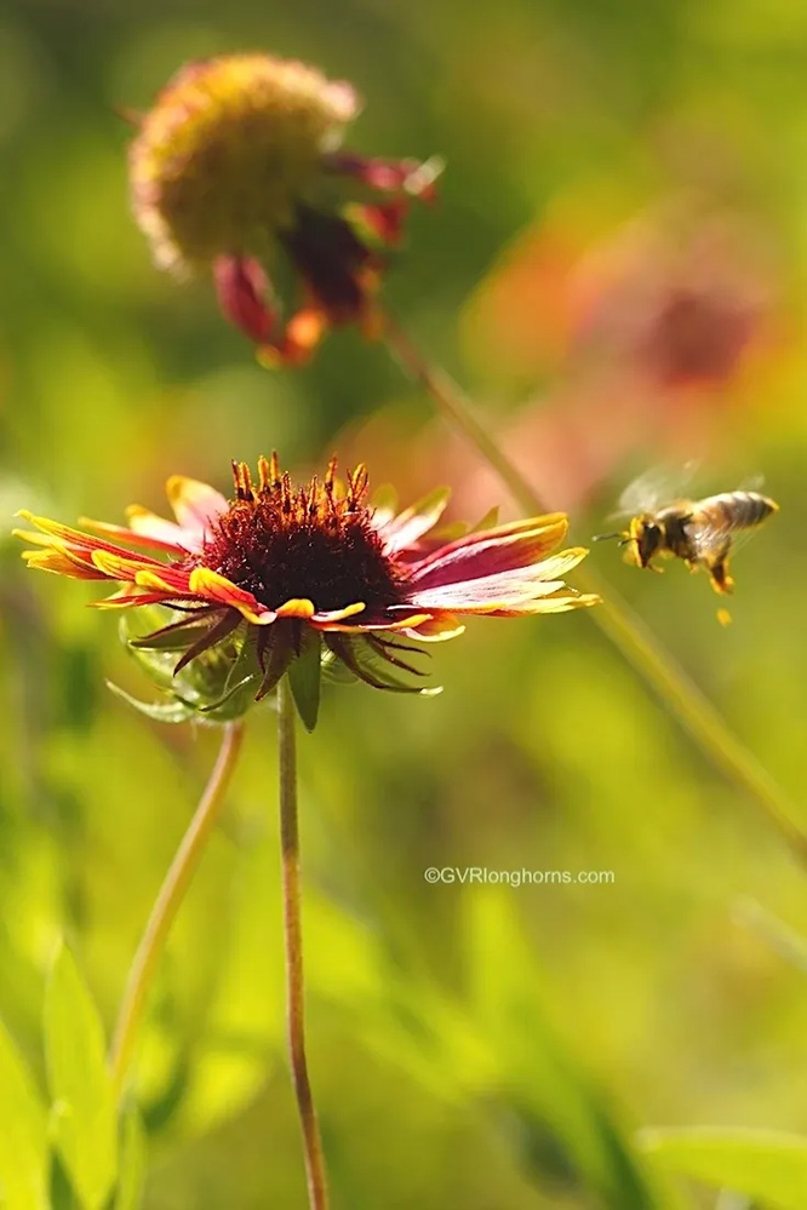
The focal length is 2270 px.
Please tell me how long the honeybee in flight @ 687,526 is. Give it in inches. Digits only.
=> 0.6
